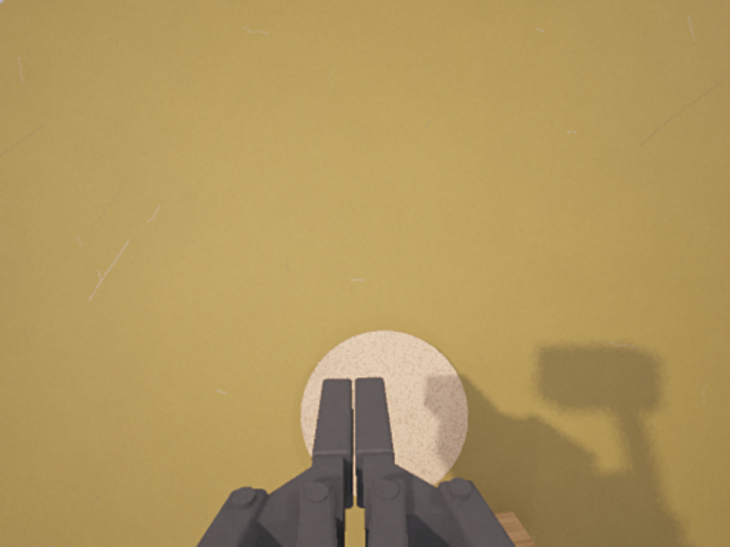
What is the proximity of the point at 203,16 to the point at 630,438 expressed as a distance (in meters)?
0.359

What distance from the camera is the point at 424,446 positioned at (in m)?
0.216

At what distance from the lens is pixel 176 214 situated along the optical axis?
226mm

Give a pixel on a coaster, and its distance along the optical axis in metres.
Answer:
[411, 396], 0.218 metres

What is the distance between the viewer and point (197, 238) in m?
0.226

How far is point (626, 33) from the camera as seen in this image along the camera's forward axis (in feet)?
0.770

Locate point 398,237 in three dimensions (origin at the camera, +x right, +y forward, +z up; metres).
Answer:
(0.020, 0.227, 0.022)

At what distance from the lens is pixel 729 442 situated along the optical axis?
222 millimetres

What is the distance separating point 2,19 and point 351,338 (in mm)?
288

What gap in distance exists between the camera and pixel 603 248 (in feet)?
0.746

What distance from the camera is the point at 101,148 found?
0.228 m

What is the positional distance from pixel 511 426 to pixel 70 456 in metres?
0.254

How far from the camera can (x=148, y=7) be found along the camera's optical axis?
23.3 cm

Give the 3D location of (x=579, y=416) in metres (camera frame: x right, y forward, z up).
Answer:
(0.125, 0.222, -0.084)

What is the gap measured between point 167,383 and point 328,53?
22.0cm
